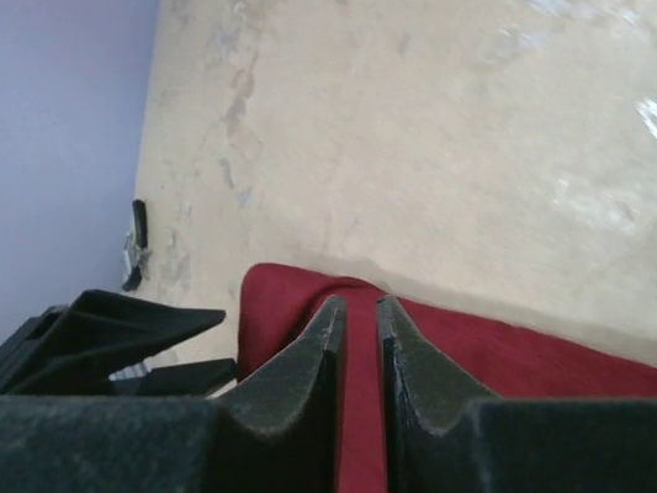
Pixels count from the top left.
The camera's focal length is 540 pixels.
Quick one: depth of point (293,297)?
1. 290 mm 2. 86 mm 3. 158 mm 4. 532 mm
-> 1
point (358,332) further from lens than point (540,190)
1. Yes 2. No
-> 1
farther from camera: point (375,63) than point (302,217)?
1. No 2. Yes
-> 1
does point (41,306) exceed 300 mm in distance from the camera
1. No 2. Yes
-> 2
Point (316,200) is how far from the camera?
1. 97 mm 2. 576 mm 3. 175 mm 4. 317 mm
-> 4
